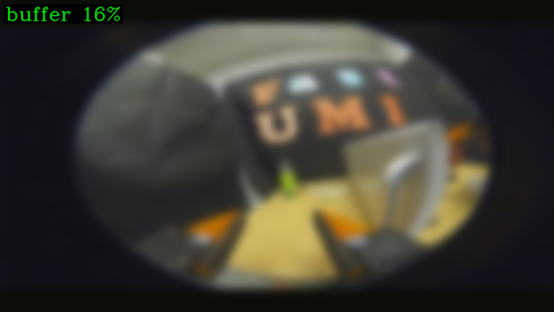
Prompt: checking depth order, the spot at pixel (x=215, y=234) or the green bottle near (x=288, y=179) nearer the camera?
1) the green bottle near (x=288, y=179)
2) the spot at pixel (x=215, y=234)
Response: 2)

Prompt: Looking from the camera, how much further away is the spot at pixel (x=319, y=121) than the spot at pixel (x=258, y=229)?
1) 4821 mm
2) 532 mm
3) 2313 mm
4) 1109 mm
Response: 2)

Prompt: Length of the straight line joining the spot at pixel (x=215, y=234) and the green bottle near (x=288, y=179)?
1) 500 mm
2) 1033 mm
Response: 1)

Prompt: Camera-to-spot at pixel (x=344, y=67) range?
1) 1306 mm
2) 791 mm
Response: 2)

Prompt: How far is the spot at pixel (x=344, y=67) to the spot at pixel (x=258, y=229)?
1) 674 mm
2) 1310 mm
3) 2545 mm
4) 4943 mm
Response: 2)

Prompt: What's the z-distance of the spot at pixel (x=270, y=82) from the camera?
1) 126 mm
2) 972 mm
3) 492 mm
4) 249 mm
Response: 2)

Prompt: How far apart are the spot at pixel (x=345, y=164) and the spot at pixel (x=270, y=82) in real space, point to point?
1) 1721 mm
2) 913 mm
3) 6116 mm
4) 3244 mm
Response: 2)

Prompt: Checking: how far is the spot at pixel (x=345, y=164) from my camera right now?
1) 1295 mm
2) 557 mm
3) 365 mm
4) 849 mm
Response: 4)

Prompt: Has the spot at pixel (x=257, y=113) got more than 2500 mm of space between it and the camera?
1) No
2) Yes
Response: 1)

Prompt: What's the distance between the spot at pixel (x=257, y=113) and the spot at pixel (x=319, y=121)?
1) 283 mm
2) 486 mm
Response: 2)

